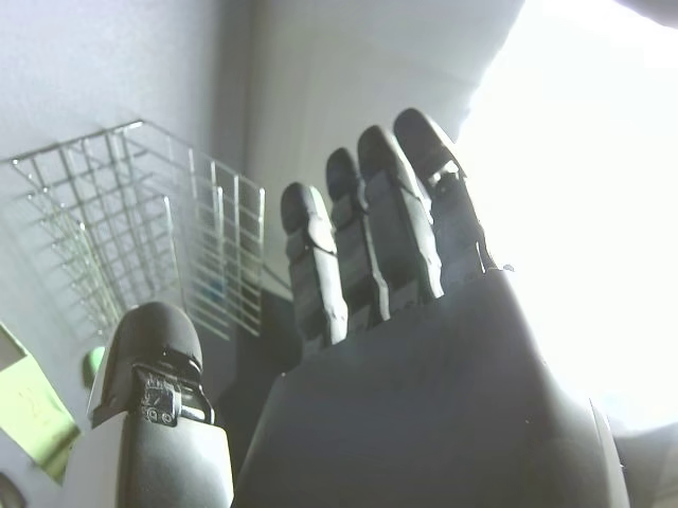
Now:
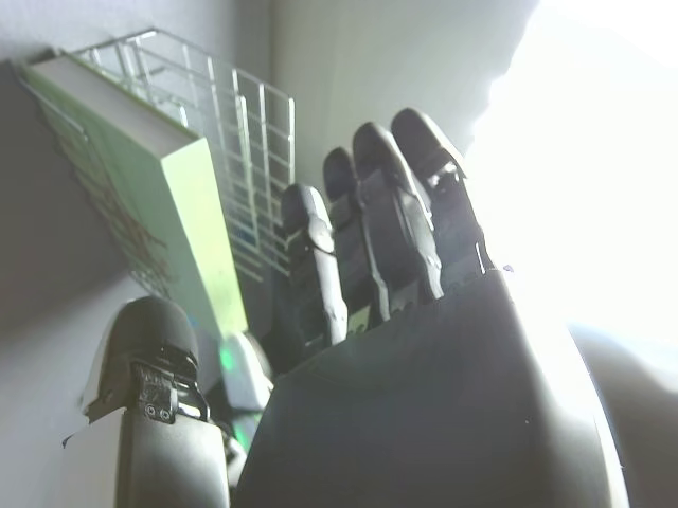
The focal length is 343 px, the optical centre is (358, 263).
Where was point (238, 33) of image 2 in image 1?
[218, 124]
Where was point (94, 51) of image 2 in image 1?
[86, 141]
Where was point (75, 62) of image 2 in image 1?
[67, 151]
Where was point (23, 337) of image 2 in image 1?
out of view
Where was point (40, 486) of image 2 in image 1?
out of view
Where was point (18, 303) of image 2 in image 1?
out of view
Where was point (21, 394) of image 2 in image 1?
out of view
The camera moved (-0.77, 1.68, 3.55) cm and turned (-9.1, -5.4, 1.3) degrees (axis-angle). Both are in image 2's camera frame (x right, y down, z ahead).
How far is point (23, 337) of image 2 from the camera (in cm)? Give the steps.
Match in image 1: out of view, so can't triangulate
Depth ≈ 32.4 cm
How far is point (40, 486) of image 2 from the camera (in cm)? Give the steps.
Match in image 1: out of view, so can't triangulate
Depth ≈ 44.7 cm
